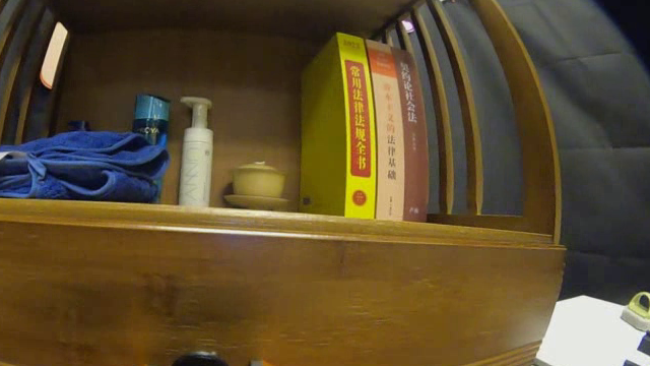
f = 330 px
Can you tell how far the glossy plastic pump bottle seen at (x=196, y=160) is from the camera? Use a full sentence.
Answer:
The camera sees the glossy plastic pump bottle seen at (x=196, y=160) at a depth of 45.4 centimetres.
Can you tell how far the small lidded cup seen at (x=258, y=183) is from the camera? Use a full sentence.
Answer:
The camera sees the small lidded cup seen at (x=258, y=183) at a depth of 44.6 centimetres.
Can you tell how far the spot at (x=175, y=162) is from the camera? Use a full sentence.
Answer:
The camera sees the spot at (x=175, y=162) at a depth of 47.5 centimetres.
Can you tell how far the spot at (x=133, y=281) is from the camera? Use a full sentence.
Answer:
The camera sees the spot at (x=133, y=281) at a depth of 11.0 centimetres.
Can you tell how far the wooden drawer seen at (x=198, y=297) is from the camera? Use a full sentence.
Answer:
The camera sees the wooden drawer seen at (x=198, y=297) at a depth of 12.0 centimetres.
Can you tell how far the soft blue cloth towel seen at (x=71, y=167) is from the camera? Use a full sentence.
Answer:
The camera sees the soft blue cloth towel seen at (x=71, y=167) at a depth of 20.3 centimetres.
